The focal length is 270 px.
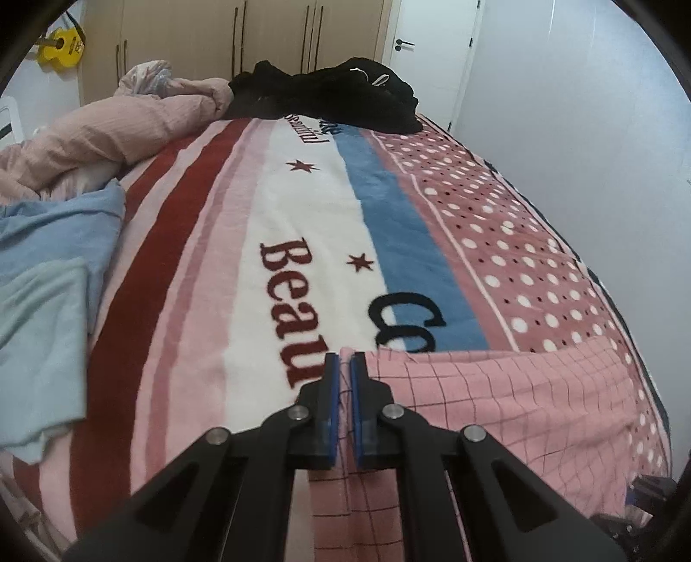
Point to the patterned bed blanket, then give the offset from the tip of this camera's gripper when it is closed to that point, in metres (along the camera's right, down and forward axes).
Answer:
(302, 216), offset (-0.046, -0.121, 0.165)

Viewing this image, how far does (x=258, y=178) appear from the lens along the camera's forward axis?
0.352m

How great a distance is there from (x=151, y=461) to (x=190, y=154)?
539 mm

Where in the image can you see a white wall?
[583, 108]

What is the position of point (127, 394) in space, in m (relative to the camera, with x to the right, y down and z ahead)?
(-0.165, 0.079, 0.140)

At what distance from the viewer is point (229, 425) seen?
14.6 cm

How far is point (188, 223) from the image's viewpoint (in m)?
0.279

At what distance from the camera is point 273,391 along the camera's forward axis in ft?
0.547

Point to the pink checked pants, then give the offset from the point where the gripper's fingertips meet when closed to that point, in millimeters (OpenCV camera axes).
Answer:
(510, 407), offset (120, 48, 18)

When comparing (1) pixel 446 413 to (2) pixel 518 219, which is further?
(2) pixel 518 219

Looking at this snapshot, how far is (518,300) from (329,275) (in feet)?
0.669

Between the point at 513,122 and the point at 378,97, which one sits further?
the point at 513,122

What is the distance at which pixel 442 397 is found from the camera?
0.142 meters

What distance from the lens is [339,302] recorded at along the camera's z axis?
0.223m

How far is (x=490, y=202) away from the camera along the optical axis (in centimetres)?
38.2

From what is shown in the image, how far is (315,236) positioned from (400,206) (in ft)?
0.423

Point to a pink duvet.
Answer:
[108,134]

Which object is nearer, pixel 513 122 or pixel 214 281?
pixel 214 281

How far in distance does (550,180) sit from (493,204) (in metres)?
1.545

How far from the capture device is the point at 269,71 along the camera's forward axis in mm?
578

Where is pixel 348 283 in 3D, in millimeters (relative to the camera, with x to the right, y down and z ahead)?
(5, -7, 238)
